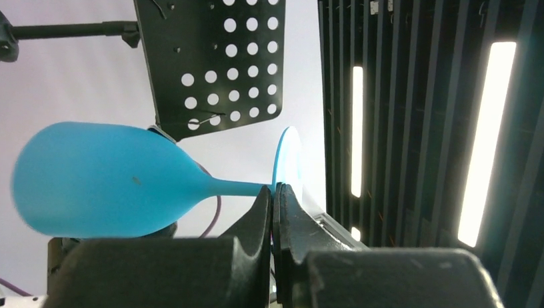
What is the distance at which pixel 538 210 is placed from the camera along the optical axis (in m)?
1.397

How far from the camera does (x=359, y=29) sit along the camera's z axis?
223.9 centimetres

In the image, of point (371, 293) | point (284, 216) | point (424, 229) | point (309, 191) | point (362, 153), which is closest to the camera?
point (371, 293)

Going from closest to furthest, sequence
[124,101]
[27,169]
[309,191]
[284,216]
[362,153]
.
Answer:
[284,216], [27,169], [124,101], [309,191], [362,153]

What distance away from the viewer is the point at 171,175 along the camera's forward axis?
171mm

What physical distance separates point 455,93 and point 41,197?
190.7 centimetres

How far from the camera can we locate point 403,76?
2.000 meters

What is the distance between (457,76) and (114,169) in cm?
187.0

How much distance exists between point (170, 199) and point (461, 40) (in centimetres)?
182.9

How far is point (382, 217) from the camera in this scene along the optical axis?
2499 millimetres

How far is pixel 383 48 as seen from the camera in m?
2.048

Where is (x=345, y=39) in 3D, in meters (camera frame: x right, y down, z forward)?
(0.619, -0.969, 2.416)

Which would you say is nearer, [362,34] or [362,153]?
[362,34]

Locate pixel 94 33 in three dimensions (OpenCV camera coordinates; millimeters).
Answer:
(-275, -187, 445)

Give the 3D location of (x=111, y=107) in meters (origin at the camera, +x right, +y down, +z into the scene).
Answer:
(-0.386, -0.111, 0.693)

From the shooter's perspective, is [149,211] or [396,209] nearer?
[149,211]

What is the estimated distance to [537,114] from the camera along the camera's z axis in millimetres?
1331

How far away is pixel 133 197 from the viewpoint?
0.555 ft

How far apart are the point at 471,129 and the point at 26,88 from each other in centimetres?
191.1

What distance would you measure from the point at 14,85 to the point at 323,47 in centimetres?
248.3

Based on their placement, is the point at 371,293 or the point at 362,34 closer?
the point at 371,293

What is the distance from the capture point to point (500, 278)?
1.639 metres

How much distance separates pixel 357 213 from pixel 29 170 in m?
2.905
